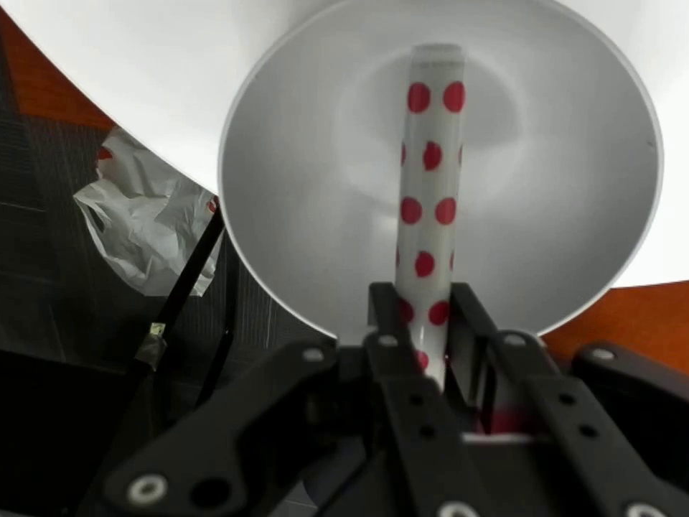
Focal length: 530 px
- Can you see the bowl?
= Yes
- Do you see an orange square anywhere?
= No
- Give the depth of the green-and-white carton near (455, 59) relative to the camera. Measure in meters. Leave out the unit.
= Not found
